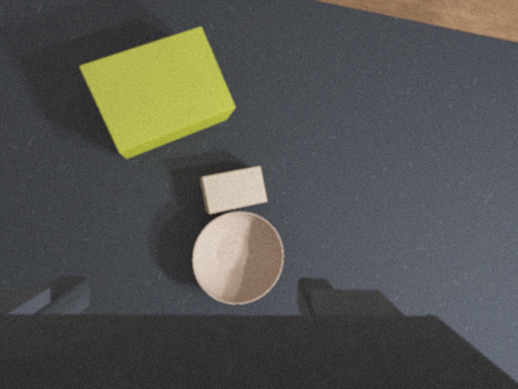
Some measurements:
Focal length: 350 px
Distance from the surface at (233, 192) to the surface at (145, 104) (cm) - 16.1 cm
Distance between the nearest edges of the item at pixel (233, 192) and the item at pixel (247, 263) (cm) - 0.5 cm
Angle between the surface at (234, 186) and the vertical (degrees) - 90 degrees
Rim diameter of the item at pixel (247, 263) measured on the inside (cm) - 12.5 cm
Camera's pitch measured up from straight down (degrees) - 14 degrees
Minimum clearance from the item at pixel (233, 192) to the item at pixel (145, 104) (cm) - 6.5 cm
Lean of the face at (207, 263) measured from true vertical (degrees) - 56 degrees
